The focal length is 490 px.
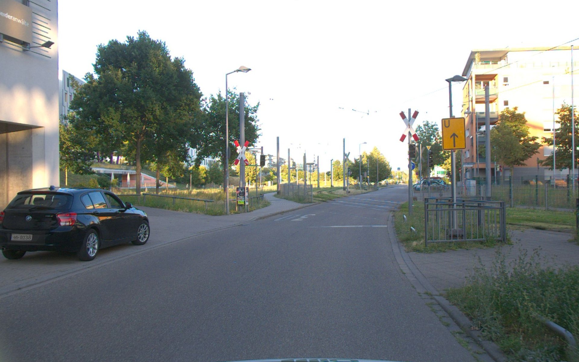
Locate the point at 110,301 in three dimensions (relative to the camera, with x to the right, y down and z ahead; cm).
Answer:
(-254, 163, 671)

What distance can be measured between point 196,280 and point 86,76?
26.6 metres

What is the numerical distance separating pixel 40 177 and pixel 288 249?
47.6 feet

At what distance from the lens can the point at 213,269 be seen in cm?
908

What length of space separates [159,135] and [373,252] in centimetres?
2701

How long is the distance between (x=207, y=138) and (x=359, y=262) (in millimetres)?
38729

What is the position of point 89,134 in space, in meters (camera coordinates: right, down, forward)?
(-13.12, -2.68, 31.24)

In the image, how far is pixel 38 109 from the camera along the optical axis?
21.0 m

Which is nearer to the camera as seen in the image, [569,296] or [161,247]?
[569,296]

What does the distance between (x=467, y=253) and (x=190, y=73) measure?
28040mm

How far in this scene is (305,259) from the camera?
10203mm

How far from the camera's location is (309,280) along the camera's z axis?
7942 millimetres

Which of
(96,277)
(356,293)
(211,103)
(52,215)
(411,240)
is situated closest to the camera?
(356,293)

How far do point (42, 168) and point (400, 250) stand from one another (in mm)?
16957

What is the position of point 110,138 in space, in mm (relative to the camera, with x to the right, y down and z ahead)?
(-12057, -2462, 32015)

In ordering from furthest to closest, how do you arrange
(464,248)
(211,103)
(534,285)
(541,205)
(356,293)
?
(211,103), (541,205), (464,248), (356,293), (534,285)

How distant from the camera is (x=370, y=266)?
9.39m

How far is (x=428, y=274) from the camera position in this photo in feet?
27.7

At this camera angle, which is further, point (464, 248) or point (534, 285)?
point (464, 248)

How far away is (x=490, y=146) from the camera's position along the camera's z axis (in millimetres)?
38639

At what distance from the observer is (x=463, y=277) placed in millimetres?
7958

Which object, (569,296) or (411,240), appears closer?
(569,296)

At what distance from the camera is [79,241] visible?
30.7 feet
